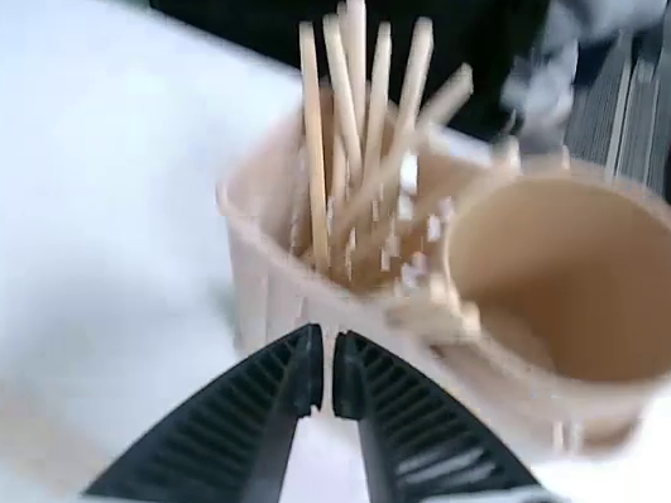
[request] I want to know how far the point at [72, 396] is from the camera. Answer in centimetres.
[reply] That's 29.8 cm.
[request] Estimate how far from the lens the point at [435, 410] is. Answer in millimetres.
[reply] Looks like 102 mm.
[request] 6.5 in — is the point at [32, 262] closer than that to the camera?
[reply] no
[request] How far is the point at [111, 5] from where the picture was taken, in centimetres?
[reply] About 42.1 cm from the camera.
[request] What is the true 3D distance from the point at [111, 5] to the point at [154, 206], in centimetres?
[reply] That's roughly 17.3 cm.
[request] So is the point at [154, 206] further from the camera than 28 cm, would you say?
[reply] yes
